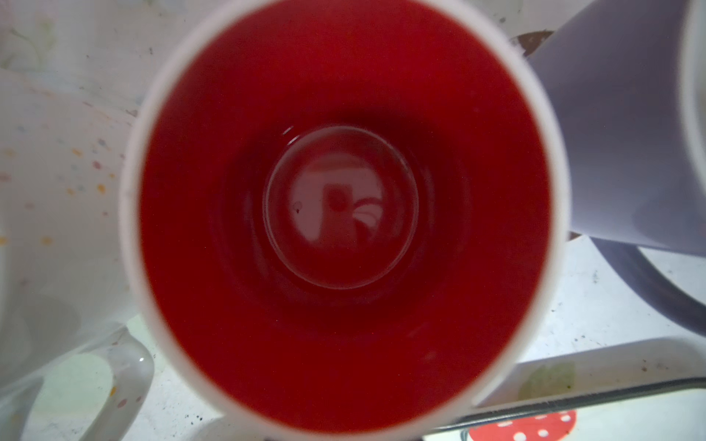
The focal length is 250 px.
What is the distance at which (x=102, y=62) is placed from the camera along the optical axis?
14.3 centimetres

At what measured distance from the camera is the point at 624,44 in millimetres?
61

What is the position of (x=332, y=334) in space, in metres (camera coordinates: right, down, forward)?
(-0.004, 0.039, 0.084)

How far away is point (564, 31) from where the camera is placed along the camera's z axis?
85 mm

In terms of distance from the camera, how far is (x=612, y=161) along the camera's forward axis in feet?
0.218

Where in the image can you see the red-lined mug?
(344,213)

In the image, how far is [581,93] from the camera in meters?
0.072

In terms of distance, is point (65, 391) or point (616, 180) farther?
point (65, 391)

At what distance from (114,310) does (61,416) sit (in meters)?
0.162

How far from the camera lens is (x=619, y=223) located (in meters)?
0.075

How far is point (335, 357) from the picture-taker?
7.1 centimetres

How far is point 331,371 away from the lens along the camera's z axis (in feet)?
0.213

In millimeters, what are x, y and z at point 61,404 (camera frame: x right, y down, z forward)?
(-177, 114, 156)

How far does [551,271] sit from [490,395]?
0.518 ft

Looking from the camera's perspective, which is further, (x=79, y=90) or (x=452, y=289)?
(x=79, y=90)

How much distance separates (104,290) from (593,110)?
144mm

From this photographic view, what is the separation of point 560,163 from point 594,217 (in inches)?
2.16

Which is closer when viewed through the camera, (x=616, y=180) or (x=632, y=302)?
(x=616, y=180)
